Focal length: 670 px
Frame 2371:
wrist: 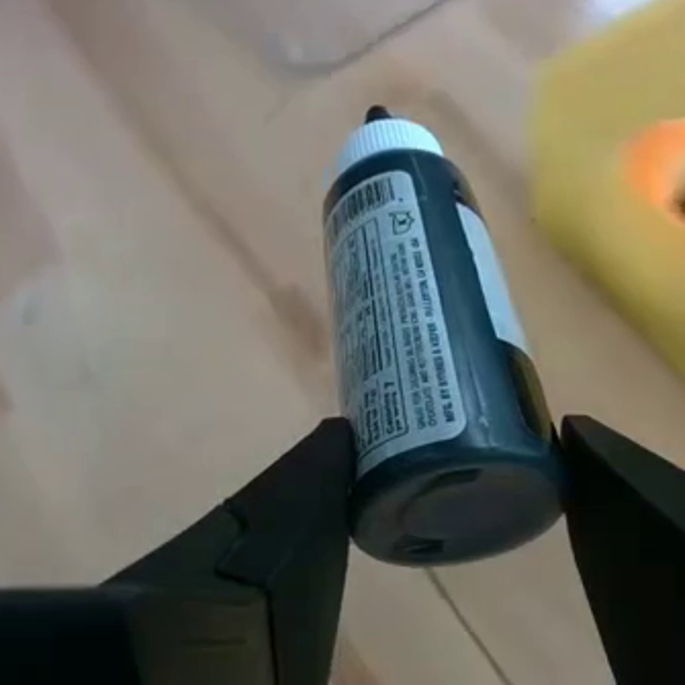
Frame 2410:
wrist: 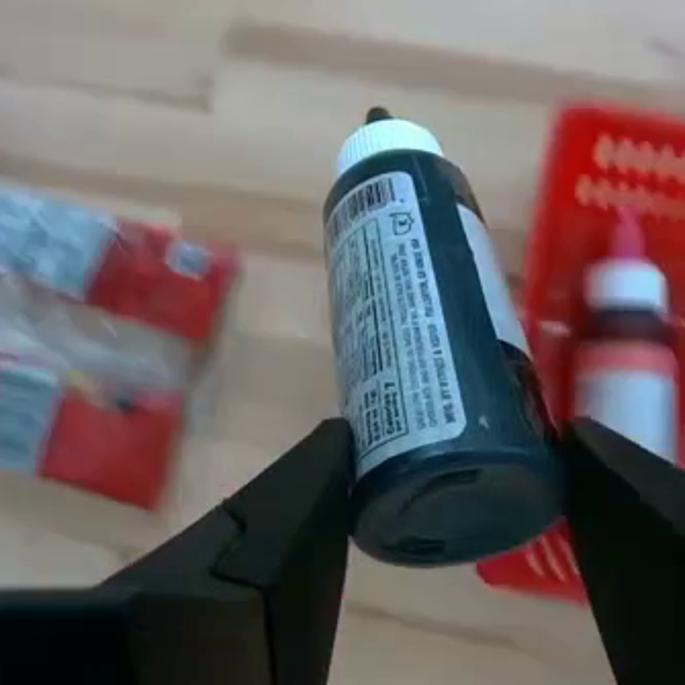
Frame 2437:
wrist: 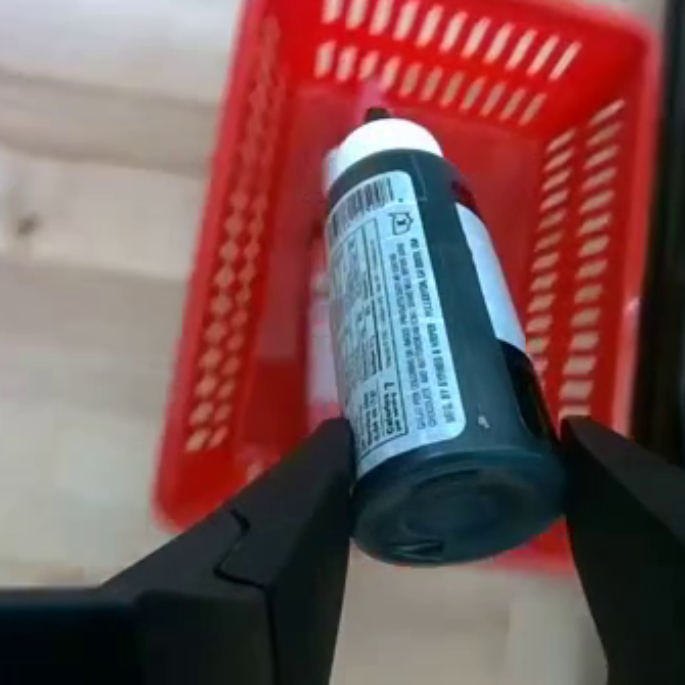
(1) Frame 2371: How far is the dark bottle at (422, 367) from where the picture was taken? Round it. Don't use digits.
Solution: ten centimetres
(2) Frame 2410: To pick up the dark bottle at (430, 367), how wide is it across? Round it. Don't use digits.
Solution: three centimetres
